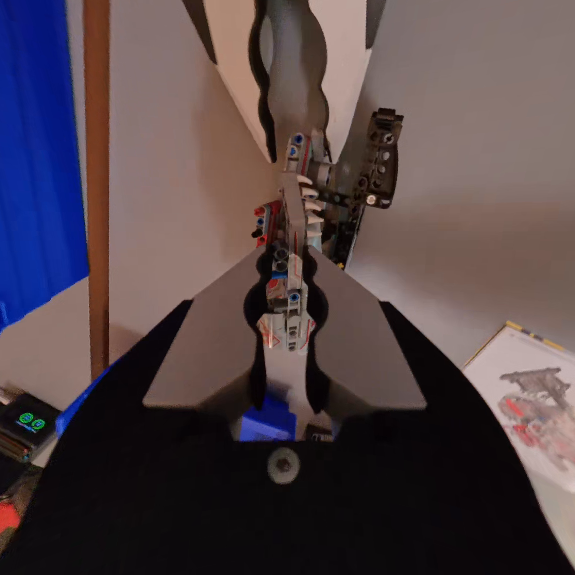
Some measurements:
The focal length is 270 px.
Tell me which of the point at [413, 202] and the point at [125, 456] is more distant from the lens.
the point at [413, 202]
Tell me which of the point at [381, 175] and the point at [197, 327] is more distant from the lens.
the point at [381, 175]
Tell me which of the point at [250, 273] and the point at [416, 123] is more distant from the lens.
the point at [416, 123]
Does the point at [245, 94] fall at a range of less than 4 in from the camera?
no
distance from the point at [413, 202] to the point at [250, 273], in inches?
6.7 in
